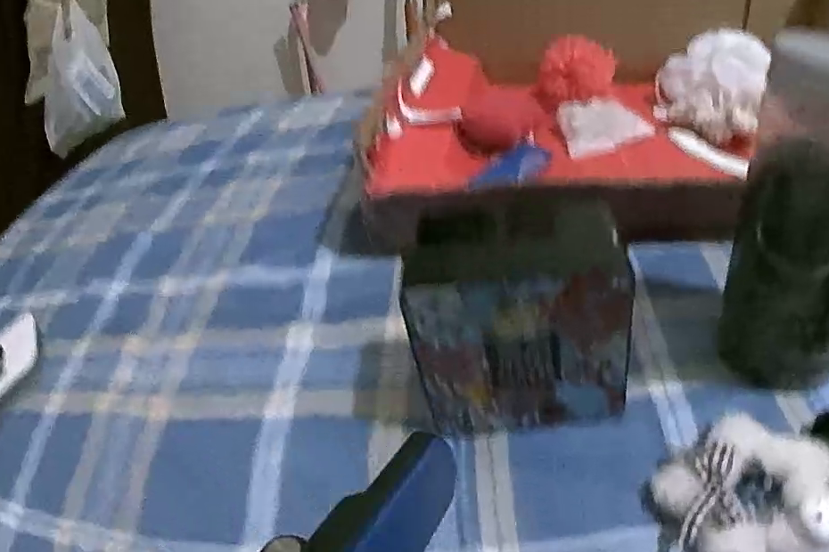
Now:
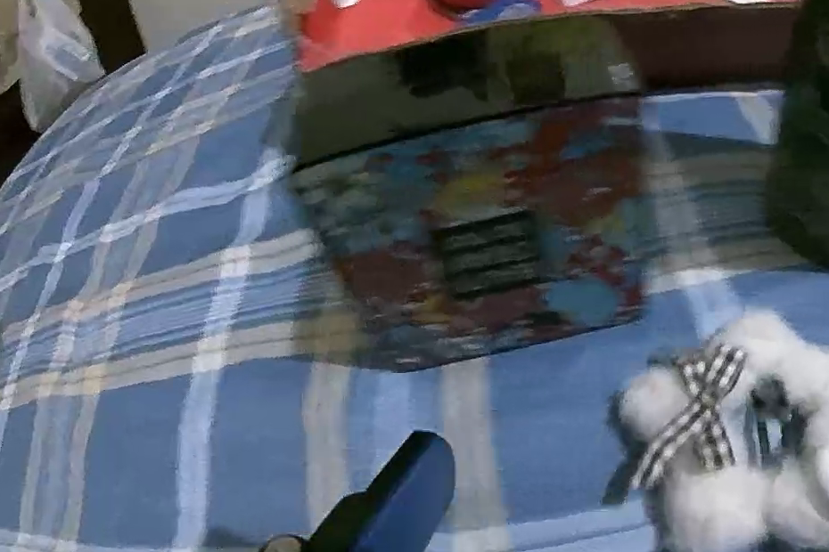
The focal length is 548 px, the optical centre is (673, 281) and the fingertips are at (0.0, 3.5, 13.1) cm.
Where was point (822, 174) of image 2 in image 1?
[753, 320]
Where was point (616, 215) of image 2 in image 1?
[611, 343]
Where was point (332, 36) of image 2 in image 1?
[386, 165]
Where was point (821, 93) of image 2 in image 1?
[755, 262]
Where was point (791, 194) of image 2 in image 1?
[732, 332]
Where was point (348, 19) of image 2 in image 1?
[397, 149]
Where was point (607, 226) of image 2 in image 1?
[604, 349]
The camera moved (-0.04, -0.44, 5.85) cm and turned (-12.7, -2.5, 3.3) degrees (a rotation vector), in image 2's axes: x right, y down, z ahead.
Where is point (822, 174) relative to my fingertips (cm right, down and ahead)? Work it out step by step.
In image 1: (753, 320)
Lens distortion: too large to triangulate
Estimated depth ~ 13.6 cm
Right of the camera ~ 3.8 cm
Down from the camera ~ -2.8 cm
Offset = (right, down, depth) - fingertips = (3.8, -2.8, 13.6) - (0.0, 3.5, 13.1) = (3.8, -6.3, 0.5) cm
Between the fingers? no
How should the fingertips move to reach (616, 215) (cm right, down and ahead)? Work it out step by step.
In image 1: (611, 343)
Lens distortion: small
Without the rotation = (611, 343) rotated by (12.7, 2.5, -3.3) degrees = (635, 224)
Disparity in x = 635 - 616 = 19 px
Pixels from centre = 635 - 673 = -38 px
Depth = (focal length * move right - pixels from centre * move ahead) / disparity = (548 * (-0.04) - (-38) * 5.85) / 19 = (-21.92 - (-222.3)) / 19 = 200.38 / 19 = 10.5 cm
Right of the camera = (x - centre x) * depth / focal length = (616 - 673) * 10.5 / 548 = -1.1 cm
Down from the camera = (y - centre y) * depth / focal length = (215 - 281) * 10.5 / 548 = -1.3 cm
Offset = (right, down, depth) - fingertips = (-1.1, -1.3, 10.5) - (0.0, 3.5, 13.1) = (-1.1, -4.8, -2.6) cm
Between the fingers? no
